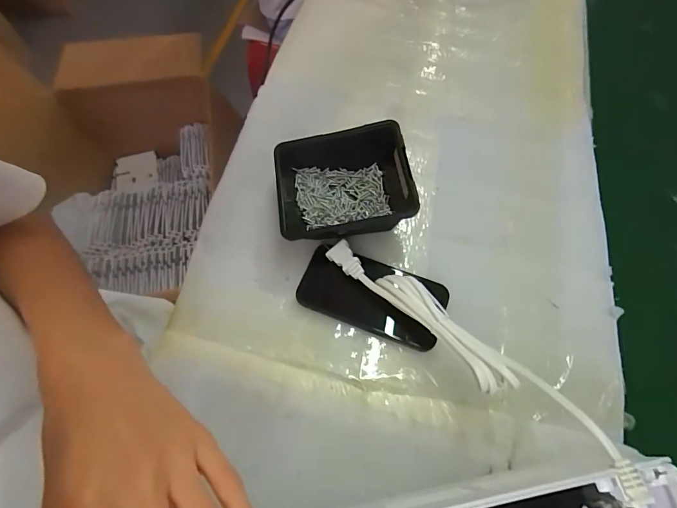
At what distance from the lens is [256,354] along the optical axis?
0.38 meters

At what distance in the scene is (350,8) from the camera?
626 mm

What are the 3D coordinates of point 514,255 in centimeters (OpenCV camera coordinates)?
(20.1, 0.2, 42.8)

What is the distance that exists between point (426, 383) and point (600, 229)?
0.28 m

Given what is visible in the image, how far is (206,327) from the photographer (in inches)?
15.50

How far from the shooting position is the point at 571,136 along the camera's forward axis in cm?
49.6

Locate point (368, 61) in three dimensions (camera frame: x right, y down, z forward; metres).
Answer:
(0.047, -0.295, 0.588)

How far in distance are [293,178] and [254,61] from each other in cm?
87.0

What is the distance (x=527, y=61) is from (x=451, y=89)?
0.402 feet

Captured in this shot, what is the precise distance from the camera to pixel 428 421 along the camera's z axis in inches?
13.70

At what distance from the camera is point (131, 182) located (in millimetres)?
1289

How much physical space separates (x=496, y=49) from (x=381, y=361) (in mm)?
493

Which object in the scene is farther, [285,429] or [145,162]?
[145,162]

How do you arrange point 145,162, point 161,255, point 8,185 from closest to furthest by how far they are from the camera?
point 8,185, point 161,255, point 145,162

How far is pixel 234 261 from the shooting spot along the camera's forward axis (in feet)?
1.43

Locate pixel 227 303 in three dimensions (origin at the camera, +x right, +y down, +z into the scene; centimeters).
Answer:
(-11.6, 5.3, 41.0)

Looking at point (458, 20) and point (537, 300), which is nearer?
point (537, 300)

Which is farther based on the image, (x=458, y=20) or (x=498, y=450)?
(x=458, y=20)

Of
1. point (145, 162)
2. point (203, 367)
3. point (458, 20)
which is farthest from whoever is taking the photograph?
point (145, 162)

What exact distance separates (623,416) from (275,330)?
33.8 cm

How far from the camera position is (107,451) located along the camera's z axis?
7.77 inches

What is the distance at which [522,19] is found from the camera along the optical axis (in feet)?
1.94

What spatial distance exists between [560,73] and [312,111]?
36.0 centimetres
